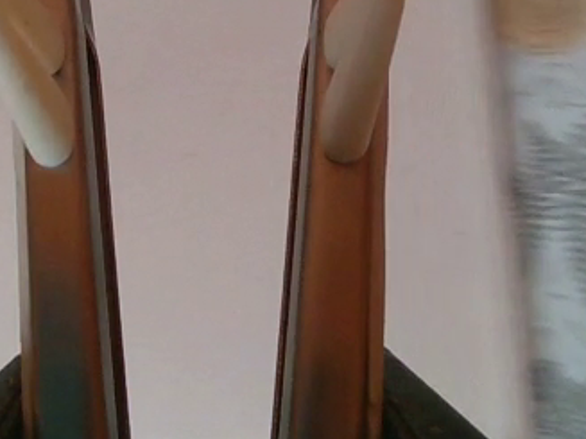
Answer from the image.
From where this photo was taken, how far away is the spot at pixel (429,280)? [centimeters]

29.7 cm

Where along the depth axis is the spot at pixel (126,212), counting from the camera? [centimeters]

33.2 cm

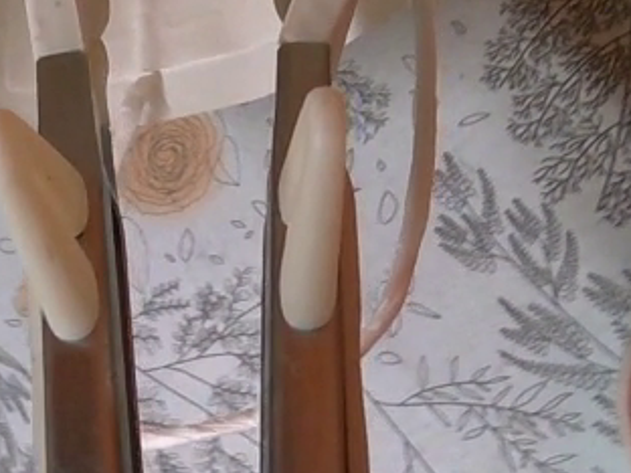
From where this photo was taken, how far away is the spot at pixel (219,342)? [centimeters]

23.7 cm

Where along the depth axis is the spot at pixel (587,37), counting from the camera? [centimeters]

21.6 cm

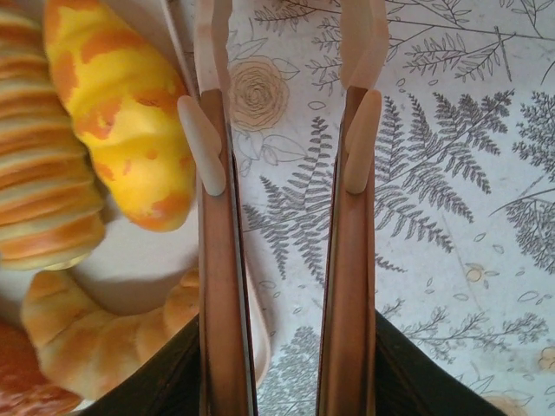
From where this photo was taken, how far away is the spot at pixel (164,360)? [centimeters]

6.5 cm

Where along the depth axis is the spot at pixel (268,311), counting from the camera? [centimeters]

20.1 cm

